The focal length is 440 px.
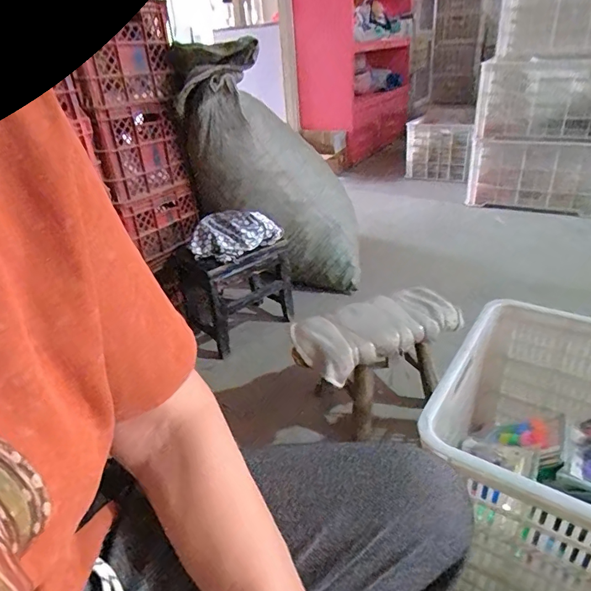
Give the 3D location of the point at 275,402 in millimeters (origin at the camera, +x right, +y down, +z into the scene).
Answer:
(-52, 283, 1152)

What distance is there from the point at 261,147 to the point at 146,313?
114.6 centimetres

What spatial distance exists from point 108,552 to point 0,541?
150 millimetres

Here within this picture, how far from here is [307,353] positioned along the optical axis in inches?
35.57

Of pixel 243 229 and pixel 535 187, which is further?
pixel 535 187

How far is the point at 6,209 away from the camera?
0.714 feet

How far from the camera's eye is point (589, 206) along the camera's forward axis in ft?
6.024

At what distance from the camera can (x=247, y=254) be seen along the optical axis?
1.223m

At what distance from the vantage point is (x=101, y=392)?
269 millimetres

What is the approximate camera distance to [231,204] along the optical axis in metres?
1.367

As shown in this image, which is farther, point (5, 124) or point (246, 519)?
point (246, 519)

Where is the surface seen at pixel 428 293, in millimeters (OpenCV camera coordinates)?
(317, -6, 1045)

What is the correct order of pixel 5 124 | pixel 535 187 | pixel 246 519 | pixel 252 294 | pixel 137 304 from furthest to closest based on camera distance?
pixel 535 187, pixel 252 294, pixel 246 519, pixel 137 304, pixel 5 124

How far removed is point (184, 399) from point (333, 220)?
1214 millimetres

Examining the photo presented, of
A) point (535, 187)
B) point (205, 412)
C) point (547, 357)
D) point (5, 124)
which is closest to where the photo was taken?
point (5, 124)

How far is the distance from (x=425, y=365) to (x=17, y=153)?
920 mm

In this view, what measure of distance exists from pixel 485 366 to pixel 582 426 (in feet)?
0.645

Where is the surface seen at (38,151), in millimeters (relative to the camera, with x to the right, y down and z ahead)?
(-127, -71, 216)

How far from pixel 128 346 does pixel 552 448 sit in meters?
0.757

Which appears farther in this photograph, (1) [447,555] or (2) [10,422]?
(1) [447,555]

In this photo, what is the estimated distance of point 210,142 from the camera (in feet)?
4.200

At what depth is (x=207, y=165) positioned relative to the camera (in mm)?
1316

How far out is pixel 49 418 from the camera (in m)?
0.234
